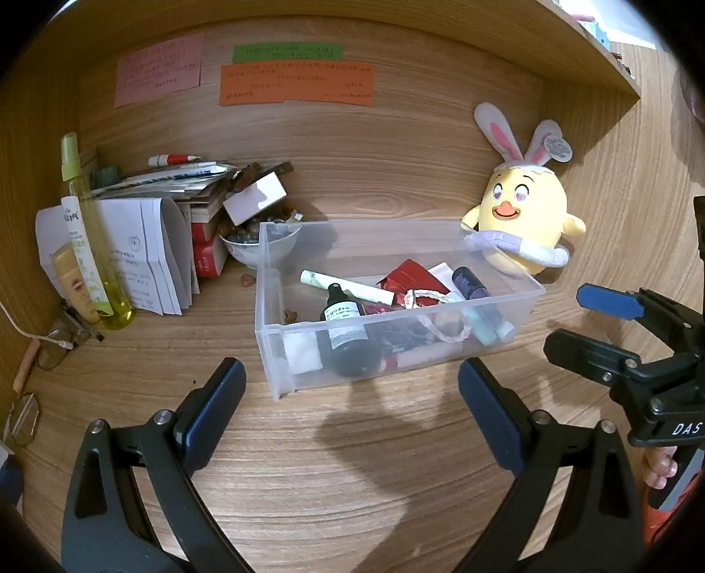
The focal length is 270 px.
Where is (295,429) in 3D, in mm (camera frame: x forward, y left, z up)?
(173, 41, -104)

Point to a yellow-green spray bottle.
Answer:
(95,247)

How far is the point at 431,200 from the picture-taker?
41.4cm

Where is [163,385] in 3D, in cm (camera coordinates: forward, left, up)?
(18.1, 16.4, -8.7)

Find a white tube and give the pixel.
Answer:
(348, 287)

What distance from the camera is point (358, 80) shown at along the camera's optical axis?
28.8cm

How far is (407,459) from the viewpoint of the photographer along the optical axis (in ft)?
0.517

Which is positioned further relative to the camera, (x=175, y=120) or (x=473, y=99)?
(x=473, y=99)

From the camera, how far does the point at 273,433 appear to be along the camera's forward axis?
16.7 cm

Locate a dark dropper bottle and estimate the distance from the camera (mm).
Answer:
(346, 332), 166 mm

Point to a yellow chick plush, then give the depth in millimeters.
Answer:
(522, 216), 308 millimeters

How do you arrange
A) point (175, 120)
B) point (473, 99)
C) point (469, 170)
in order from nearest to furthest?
1. point (175, 120)
2. point (473, 99)
3. point (469, 170)

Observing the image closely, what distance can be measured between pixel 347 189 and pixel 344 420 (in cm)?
30.9

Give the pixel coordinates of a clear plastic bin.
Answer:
(498, 311)

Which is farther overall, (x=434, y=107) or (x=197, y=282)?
(x=434, y=107)

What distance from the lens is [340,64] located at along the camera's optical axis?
0.270m

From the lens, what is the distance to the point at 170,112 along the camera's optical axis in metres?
0.250

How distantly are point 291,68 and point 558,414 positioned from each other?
0.493 m

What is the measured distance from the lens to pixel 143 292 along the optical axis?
231 millimetres

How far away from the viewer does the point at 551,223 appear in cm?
29.2

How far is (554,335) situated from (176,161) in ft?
1.382

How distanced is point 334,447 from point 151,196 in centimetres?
26.0
